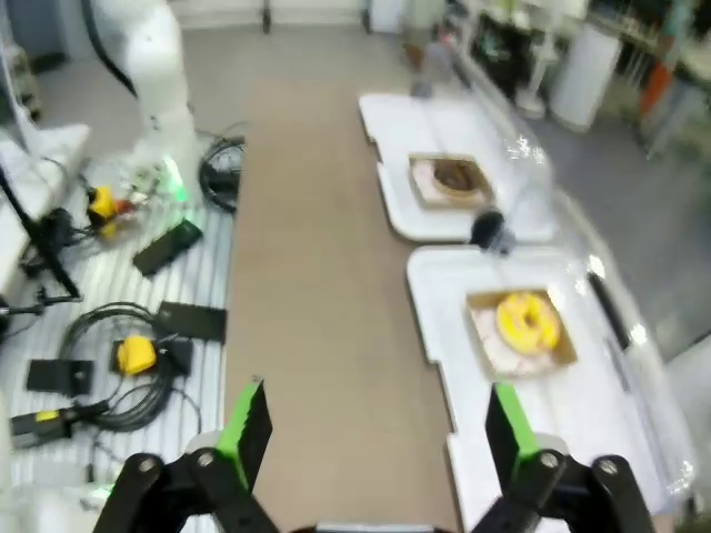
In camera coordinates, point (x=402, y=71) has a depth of 308.1 cm.
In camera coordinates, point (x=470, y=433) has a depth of 44.8 cm.
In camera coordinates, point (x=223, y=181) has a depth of 86.7 cm.
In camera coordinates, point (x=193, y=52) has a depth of 300.4 cm.
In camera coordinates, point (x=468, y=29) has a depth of 270.0 cm.
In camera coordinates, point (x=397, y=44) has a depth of 349.0 cm.
